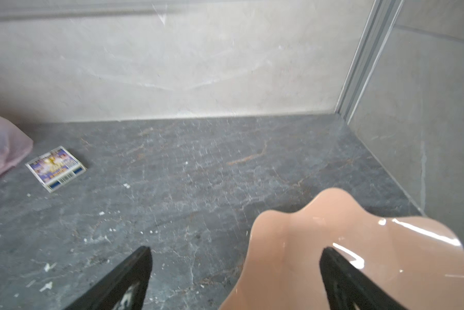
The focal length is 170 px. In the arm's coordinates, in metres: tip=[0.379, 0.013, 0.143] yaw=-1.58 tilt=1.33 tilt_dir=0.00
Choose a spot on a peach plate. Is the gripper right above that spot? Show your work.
Peach plate: at (406, 252)
Going straight down, the gripper lands at: (236, 296)
Offset right in the picture ≈ 0.181 m
Offset up in the picture ≈ 0.038 m
Picture right, in the arm's axes = (cos(yaw), sin(yaw)) = (cos(-1.58), sin(-1.58)) = (-0.009, -1.000)
Picture up, in the arm's axes = (-sin(yaw), cos(yaw)) = (1.000, -0.009)
Move = offset right * picture right + offset up * picture up = 0.181 * (-0.009, -1.000) + 0.038 * (1.000, -0.009) = (0.036, -0.181) m
New position = tip + move = (0.379, 0.013) + (0.036, -0.181) = (0.415, -0.168) m
Length of the move = sqrt(0.036^2 + (-0.181)^2) = 0.185 m
Lined up (within 0.02 m)? 0.185 >= 0.02, so no
